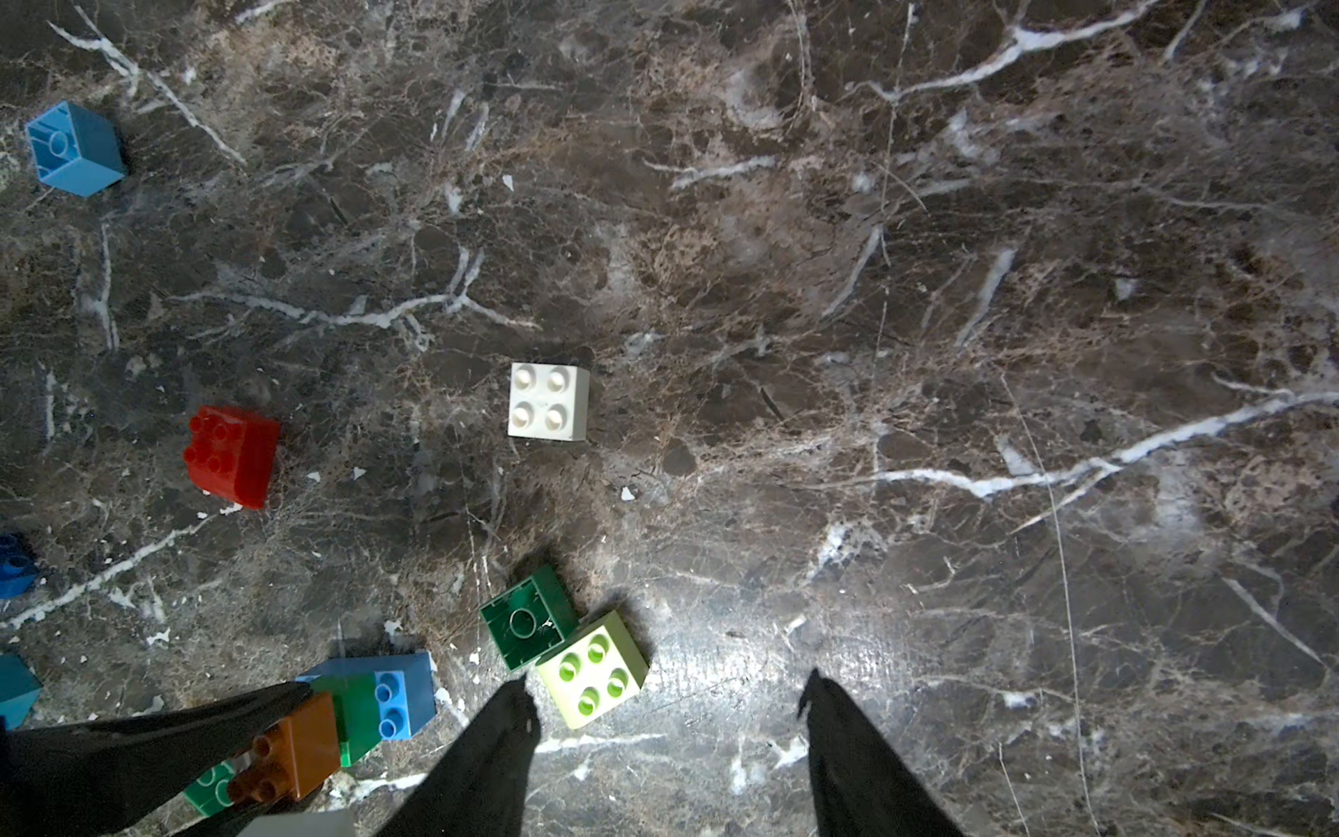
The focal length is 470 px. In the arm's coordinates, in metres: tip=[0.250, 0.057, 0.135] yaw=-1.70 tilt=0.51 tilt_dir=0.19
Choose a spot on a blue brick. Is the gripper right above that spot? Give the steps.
Blue brick: at (406, 702)
Where the gripper would land: (713, 551)
Offset right in the image ≈ -0.150 m
Offset up in the image ≈ -0.073 m
Image right, in the arm's axes = (cos(yaw), sin(yaw)) = (cos(-1.70), sin(-1.70)) = (-0.129, -0.992)
Image up, in the arm's axes = (-sin(yaw), cos(yaw)) = (0.992, -0.129)
Move = offset right × image right + offset up × image up = -0.150 × (-0.129, -0.992) + (-0.073) × (0.992, -0.129) = (-0.053, 0.158) m
Target = tip + move = (0.250, 0.057) + (-0.053, 0.158) = (0.197, 0.215) m
Length of the move = √((-0.053)² + 0.158²) = 0.167 m
Lined up (within 0.02 m)? 0.167 ≥ 0.02, so no
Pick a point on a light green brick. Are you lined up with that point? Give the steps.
Light green brick: at (593, 672)
Where the gripper would land: (713, 551)
Offset right in the image ≈ -0.053 m
Offset up in the image ≈ -0.050 m
Image right, in the arm's axes = (cos(yaw), sin(yaw)) = (cos(-1.70), sin(-1.70)) = (-0.129, -0.992)
Image up, in the arm's axes = (-sin(yaw), cos(yaw)) = (0.992, -0.129)
Move = offset right × image right + offset up × image up = -0.053 × (-0.129, -0.992) + (-0.050) × (0.992, -0.129) = (-0.043, 0.059) m
Target = tip + move = (0.250, 0.057) + (-0.043, 0.059) = (0.207, 0.116) m
Length of the move = √((-0.043)² + 0.059²) = 0.073 m
Lined up (within 0.02 m)? 0.073 ≥ 0.02, so no
